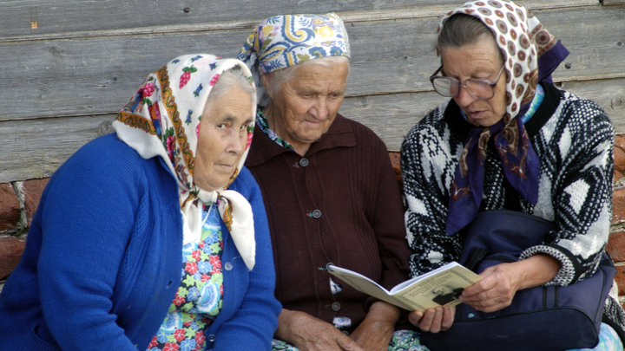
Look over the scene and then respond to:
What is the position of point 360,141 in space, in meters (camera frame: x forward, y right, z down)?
(6.46, 0.21, -0.14)

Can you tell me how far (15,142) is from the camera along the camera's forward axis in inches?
266

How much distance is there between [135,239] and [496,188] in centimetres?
186

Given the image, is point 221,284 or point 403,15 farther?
point 403,15

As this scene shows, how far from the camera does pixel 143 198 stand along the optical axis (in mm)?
4727

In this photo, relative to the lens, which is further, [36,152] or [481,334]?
[36,152]

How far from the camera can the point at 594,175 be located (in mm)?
5605

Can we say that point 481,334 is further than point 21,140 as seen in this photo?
No

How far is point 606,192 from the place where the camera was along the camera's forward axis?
5629mm

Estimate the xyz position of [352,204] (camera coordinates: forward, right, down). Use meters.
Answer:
(6.26, 0.17, 0.12)

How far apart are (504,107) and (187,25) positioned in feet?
5.72

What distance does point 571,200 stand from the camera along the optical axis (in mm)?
5613

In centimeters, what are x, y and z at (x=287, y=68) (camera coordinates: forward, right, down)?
(602, -10, -42)

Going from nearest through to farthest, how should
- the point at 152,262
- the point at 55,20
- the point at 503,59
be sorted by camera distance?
the point at 152,262 → the point at 503,59 → the point at 55,20

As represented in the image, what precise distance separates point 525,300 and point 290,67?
4.37 feet

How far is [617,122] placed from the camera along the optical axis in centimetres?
779

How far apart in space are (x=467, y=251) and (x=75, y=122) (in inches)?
80.4

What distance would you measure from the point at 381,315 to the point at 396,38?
1795 mm

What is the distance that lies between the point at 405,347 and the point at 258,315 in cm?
81

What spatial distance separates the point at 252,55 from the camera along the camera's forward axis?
20.6 feet

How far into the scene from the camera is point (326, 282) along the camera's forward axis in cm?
600

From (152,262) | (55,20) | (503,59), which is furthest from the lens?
(55,20)

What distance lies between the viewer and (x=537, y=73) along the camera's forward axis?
19.1ft
